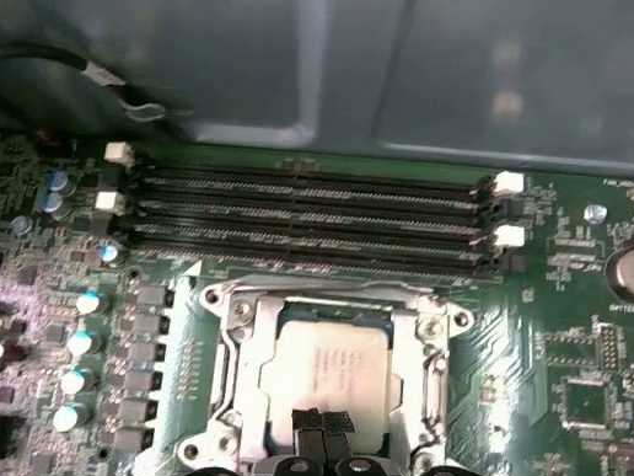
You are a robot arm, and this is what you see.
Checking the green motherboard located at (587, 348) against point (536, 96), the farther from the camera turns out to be the green motherboard located at (587, 348).
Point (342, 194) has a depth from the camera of 7.6 inches.
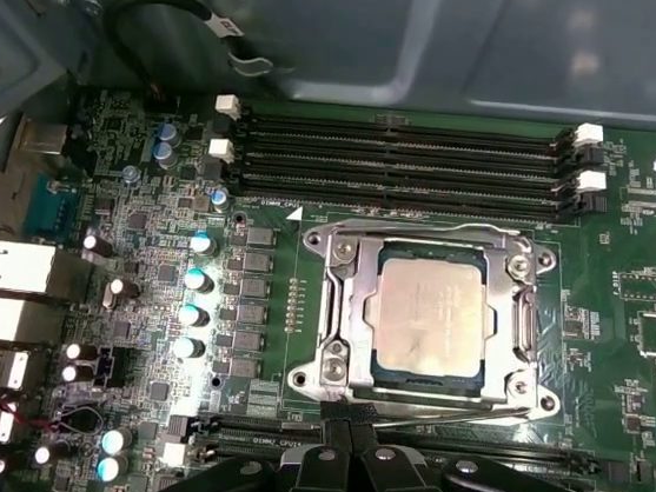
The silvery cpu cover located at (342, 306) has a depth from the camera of 7.1 inches.
